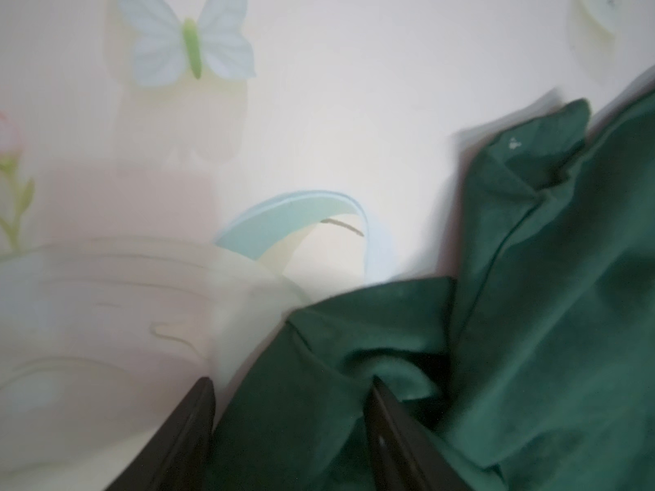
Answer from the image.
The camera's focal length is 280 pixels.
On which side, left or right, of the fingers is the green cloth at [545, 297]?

Right.

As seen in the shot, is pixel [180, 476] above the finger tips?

No.

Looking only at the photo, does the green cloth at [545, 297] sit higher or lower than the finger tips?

Higher.

